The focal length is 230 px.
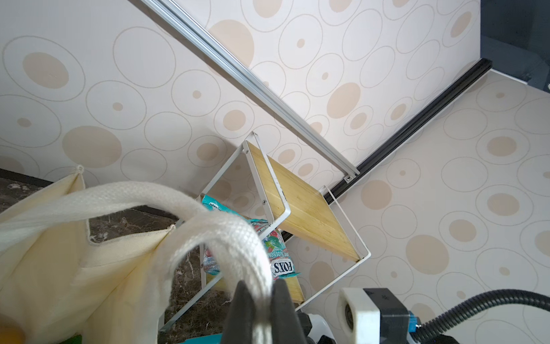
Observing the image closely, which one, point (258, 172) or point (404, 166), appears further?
point (404, 166)

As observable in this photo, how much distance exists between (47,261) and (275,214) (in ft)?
0.803

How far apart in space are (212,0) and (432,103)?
780 millimetres

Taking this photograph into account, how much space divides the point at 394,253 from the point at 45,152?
3.124 feet

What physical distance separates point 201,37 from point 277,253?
1.507 feet

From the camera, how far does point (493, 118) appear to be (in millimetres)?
716

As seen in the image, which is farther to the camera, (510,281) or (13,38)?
(510,281)

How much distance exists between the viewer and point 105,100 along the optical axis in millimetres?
416

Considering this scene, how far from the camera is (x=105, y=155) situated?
48.5 centimetres

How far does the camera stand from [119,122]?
0.452 meters

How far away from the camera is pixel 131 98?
433mm

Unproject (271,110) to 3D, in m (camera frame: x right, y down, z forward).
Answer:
(-0.012, -0.149, 0.578)

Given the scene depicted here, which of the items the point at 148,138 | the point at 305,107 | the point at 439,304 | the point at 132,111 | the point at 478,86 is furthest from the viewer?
the point at 478,86

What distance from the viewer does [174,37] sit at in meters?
0.395

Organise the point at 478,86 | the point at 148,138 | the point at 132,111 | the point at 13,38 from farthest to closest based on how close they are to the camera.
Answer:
the point at 478,86, the point at 148,138, the point at 132,111, the point at 13,38

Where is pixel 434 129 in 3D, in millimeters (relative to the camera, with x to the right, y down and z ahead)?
(539, -137, 801)

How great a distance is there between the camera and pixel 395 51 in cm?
60.7

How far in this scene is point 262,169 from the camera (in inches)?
16.35

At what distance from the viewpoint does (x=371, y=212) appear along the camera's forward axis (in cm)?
83.9

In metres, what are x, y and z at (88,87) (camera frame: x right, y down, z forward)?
(-0.347, -0.147, 0.391)

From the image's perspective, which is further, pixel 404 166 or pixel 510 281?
pixel 404 166

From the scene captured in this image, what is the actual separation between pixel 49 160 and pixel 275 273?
1.751 feet

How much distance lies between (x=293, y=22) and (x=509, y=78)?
721 mm
